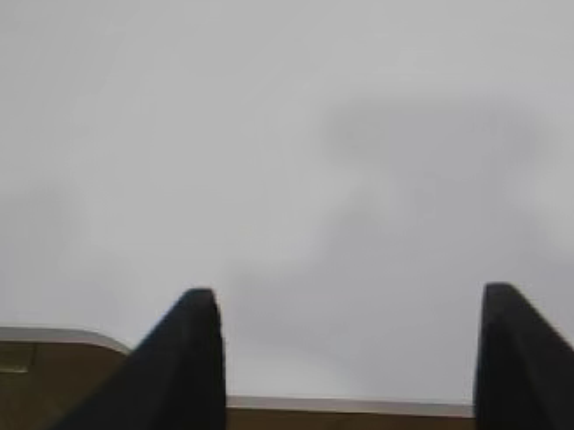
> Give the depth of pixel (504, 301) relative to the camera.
around 11.1 centimeters
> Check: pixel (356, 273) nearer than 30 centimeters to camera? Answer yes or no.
no
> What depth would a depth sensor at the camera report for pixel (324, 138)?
around 40.7 centimeters
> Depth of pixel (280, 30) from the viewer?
around 44.0 centimeters
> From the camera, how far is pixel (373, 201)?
around 38.9 centimeters
